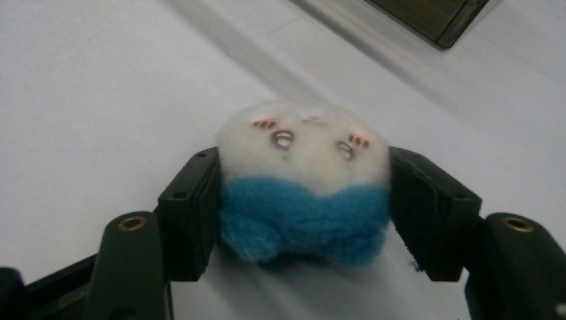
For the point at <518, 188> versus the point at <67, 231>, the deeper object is the point at <518, 188>.
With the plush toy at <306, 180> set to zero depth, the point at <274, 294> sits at 2 cm.
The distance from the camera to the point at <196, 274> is 7 cm.
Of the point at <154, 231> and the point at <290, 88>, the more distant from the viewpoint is the point at <290, 88>.
